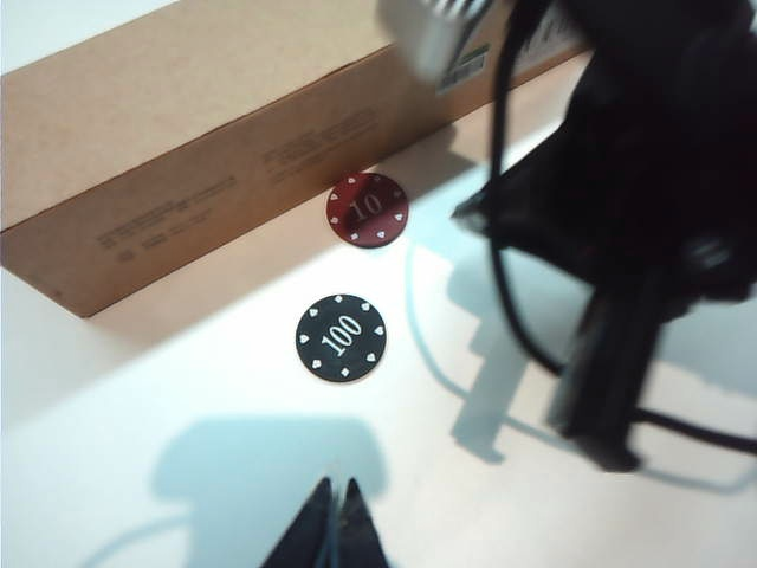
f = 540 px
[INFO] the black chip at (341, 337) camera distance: 22.6 centimeters.
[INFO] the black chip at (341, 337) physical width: 3.8 centimeters.
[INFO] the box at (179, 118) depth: 18.6 centimeters.
